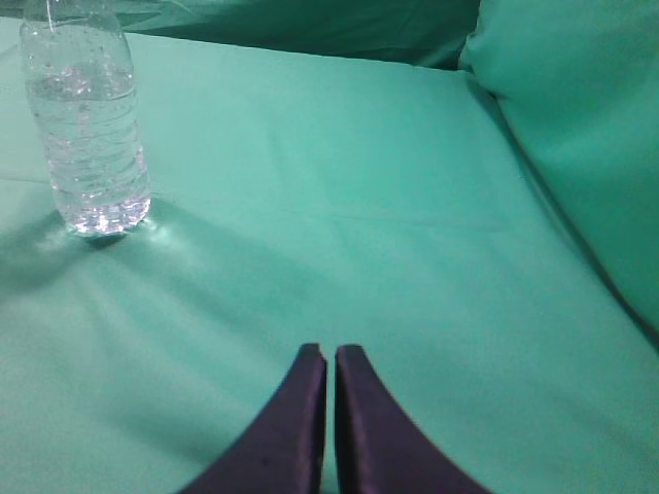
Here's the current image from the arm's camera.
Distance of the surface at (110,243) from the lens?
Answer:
13.2 in
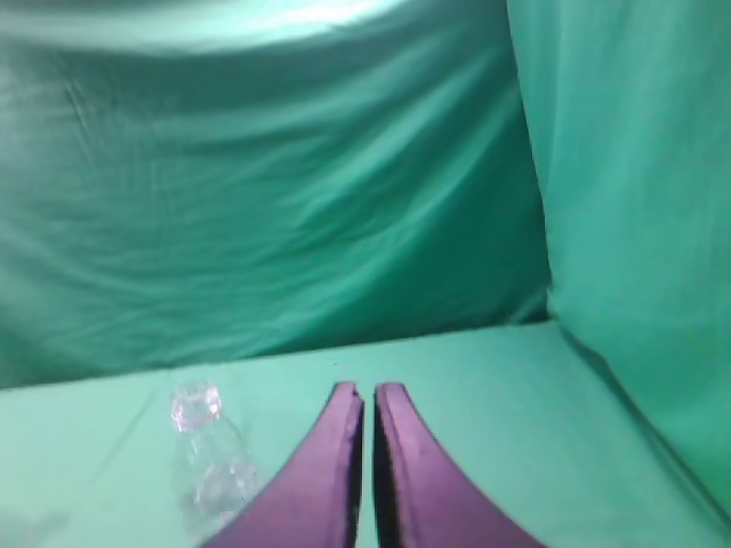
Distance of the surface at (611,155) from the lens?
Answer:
17.6 in
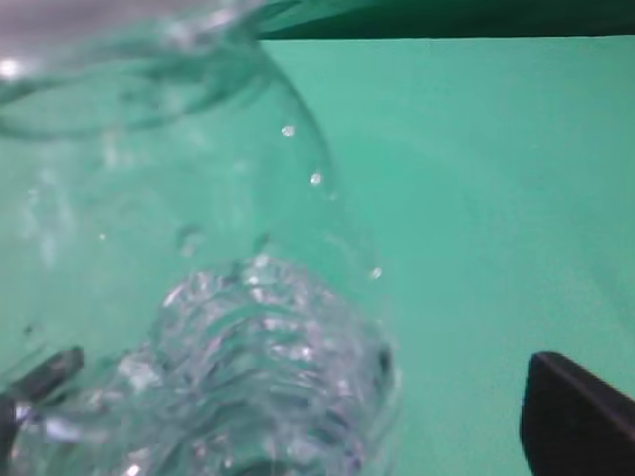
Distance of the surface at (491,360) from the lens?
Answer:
8.0 in
